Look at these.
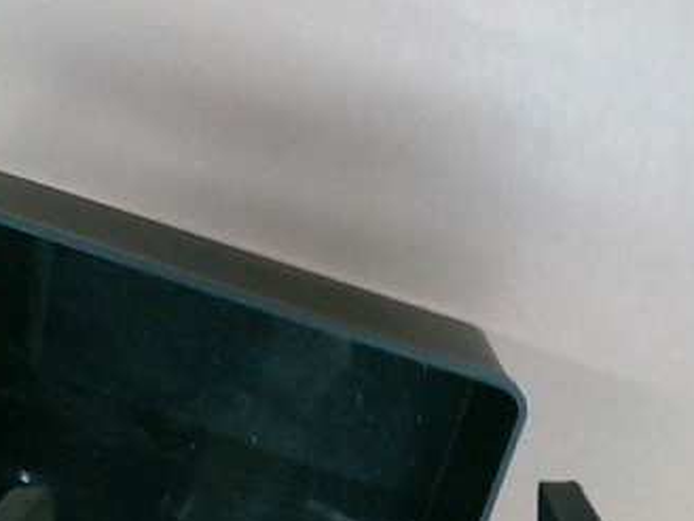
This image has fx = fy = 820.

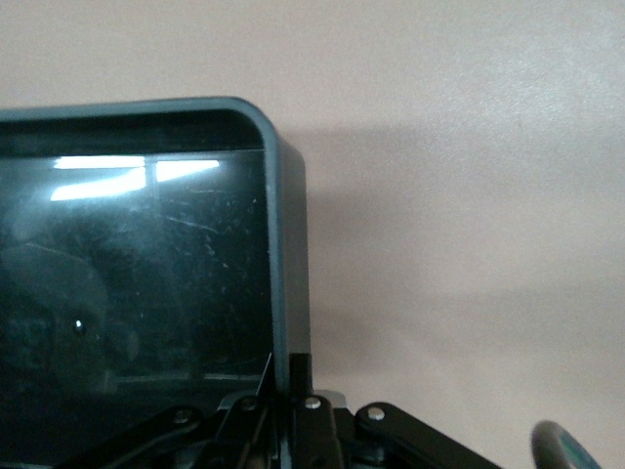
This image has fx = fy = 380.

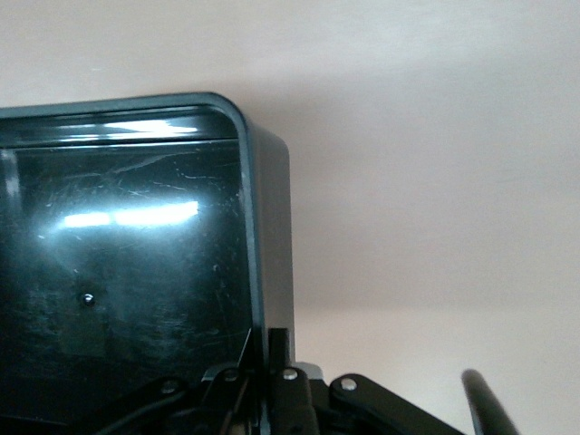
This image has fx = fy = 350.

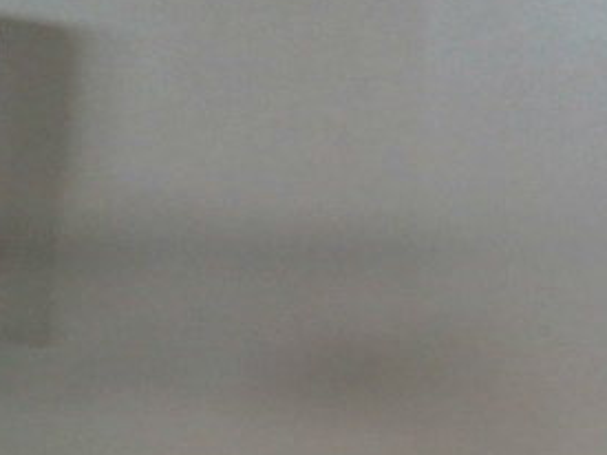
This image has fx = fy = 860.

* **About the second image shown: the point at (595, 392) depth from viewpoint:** 8 inches
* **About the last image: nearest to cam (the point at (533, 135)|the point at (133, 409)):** the point at (533, 135)
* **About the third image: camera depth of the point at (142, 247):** 8 inches
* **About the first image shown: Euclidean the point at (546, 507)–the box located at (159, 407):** 13 inches
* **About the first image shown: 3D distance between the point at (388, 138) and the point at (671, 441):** 9 inches
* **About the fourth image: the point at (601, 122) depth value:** 23 inches
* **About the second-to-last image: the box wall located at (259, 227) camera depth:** 5 inches
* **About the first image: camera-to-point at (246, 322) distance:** 17 inches
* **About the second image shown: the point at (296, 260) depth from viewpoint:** 6 inches
